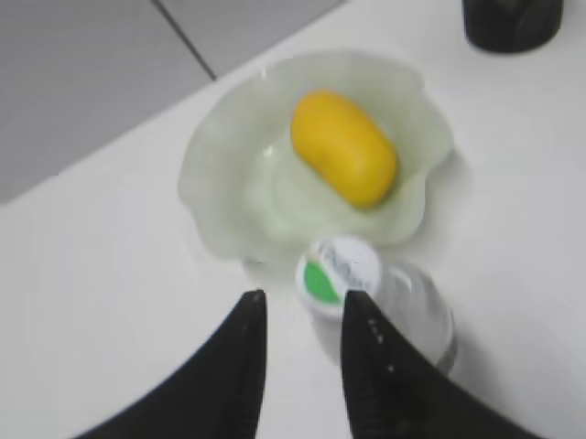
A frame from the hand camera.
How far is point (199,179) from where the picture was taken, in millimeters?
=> 366 mm
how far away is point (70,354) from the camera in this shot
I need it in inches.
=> 15 in
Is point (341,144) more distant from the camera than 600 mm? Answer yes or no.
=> No
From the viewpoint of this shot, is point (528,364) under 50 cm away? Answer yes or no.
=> Yes
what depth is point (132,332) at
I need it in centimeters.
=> 37 cm
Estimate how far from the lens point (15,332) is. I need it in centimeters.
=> 42 cm
